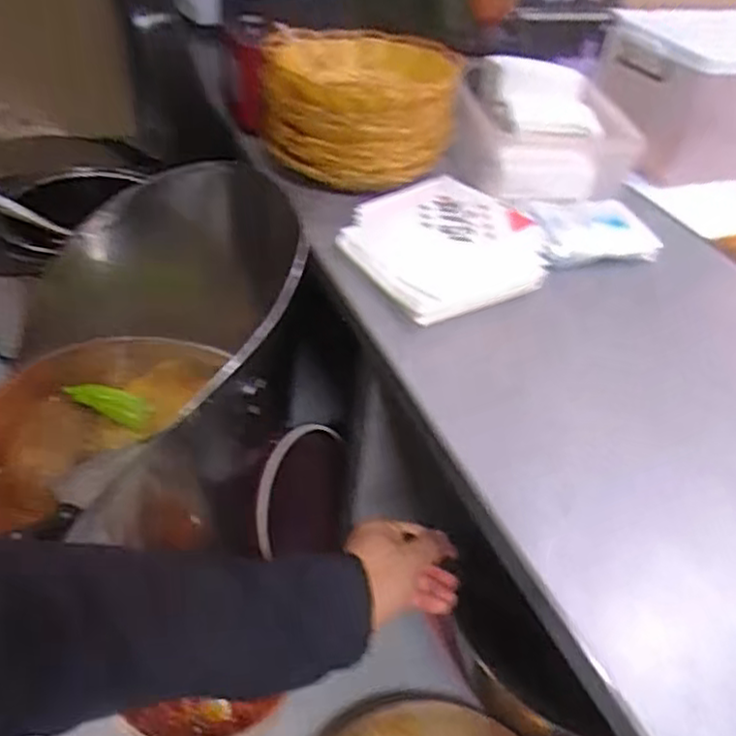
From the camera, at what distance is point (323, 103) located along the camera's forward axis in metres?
0.61

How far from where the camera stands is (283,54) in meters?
0.63

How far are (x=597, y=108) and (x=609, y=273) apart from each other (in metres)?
0.16

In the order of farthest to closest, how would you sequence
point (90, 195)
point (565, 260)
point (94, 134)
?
point (94, 134) → point (90, 195) → point (565, 260)

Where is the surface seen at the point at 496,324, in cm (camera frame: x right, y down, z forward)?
(10.3, -3.5, 57.5)

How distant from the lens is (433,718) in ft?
2.04

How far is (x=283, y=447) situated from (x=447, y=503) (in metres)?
0.18

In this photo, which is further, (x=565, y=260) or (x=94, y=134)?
(x=94, y=134)

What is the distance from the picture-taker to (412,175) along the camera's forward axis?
2.301ft

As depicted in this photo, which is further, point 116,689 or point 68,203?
point 68,203

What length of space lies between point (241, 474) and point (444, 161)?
1.208 feet

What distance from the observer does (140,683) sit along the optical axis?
0.41 m

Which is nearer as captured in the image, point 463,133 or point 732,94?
point 463,133

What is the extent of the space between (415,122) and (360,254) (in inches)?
5.27

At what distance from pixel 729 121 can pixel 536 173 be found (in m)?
0.98

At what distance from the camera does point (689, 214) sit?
1544 millimetres

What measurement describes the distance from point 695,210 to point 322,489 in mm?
1174

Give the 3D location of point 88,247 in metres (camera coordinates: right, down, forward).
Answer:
(-0.290, -0.125, 0.744)

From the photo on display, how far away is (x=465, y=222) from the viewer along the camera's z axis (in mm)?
658

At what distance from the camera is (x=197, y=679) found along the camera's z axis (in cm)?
42.7

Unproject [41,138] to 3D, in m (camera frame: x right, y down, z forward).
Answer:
(-0.486, -0.340, 1.063)

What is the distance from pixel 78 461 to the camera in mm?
748

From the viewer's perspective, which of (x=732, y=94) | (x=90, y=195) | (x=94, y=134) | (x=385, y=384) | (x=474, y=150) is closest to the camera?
(x=385, y=384)
